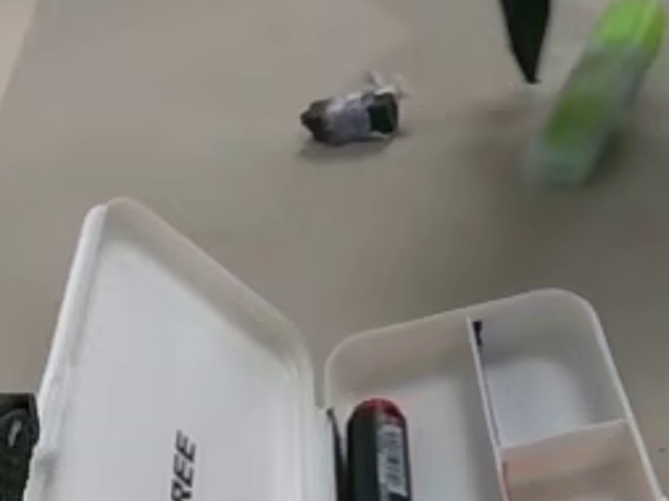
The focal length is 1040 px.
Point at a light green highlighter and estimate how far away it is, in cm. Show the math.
Pixel: (596, 98)
Edges: (570, 77), (631, 108)
Size in the image = √((631 - 570)² + (108 - 77)²) = 68 px
True size ≈ 2.7 cm
Distance = focal length × true size / size in the image = 1040 × 2.7 / 68 = 41.3 cm
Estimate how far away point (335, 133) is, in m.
0.440
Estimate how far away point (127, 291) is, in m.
0.275
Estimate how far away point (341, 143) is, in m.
0.443
